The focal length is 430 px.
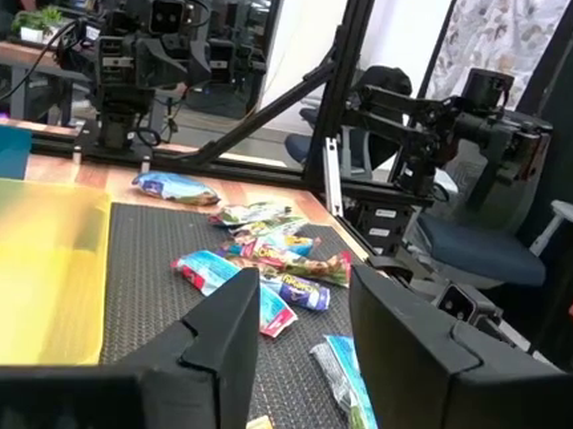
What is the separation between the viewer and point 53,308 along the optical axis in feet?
1.148

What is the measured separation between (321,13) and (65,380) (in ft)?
13.933

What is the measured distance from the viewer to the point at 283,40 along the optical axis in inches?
154.85

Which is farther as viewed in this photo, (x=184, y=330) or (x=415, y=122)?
(x=415, y=122)

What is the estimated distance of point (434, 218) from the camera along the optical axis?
6.942ft

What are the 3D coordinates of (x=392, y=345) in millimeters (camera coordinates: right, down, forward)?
(19, 24, 79)

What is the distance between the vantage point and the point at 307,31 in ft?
12.792

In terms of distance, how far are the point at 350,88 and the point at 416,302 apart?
2.385ft

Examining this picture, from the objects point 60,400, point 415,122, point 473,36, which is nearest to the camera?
point 60,400

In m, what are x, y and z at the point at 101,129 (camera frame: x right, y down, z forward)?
(-0.303, -0.139, 0.691)

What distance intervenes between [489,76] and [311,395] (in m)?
0.682

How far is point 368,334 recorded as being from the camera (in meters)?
0.091

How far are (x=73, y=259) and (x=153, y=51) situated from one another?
10.43 inches

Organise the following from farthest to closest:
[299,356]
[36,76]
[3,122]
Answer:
[36,76] → [3,122] → [299,356]

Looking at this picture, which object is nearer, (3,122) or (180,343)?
(180,343)

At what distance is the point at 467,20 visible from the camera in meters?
2.667

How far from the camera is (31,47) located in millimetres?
1781

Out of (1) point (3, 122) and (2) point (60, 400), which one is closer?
(2) point (60, 400)

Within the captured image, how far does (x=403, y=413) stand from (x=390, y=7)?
3482mm

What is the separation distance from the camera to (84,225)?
0.436 metres

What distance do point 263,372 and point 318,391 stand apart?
4.6 cm

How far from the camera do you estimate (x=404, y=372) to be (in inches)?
2.93

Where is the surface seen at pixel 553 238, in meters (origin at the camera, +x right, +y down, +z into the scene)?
(1.218, 0.109, 2.003)
